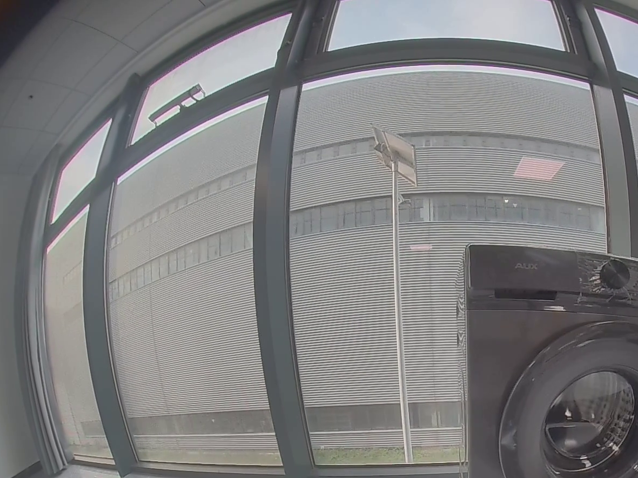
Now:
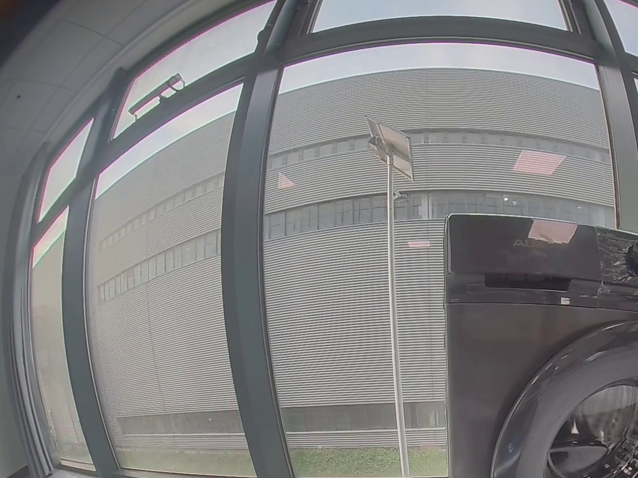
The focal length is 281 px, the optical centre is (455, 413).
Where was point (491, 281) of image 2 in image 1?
[499, 294]
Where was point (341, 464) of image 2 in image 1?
[359, 451]
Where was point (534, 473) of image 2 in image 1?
[532, 445]
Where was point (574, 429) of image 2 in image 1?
[567, 412]
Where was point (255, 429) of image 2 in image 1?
[281, 415]
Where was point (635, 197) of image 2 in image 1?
[624, 210]
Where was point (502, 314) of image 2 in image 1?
[506, 318]
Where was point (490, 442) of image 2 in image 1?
[497, 415]
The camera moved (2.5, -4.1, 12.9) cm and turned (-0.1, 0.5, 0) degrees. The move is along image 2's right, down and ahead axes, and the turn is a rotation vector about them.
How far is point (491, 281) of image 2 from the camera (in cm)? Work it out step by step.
Match in image 1: (499, 294)
Lens distortion: too large to triangulate
Depth by eye ≈ 34.0 cm
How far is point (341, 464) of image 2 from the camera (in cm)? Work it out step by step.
Match in image 1: (359, 451)
Lens distortion: too large to triangulate
Depth by eye ≈ 113.2 cm
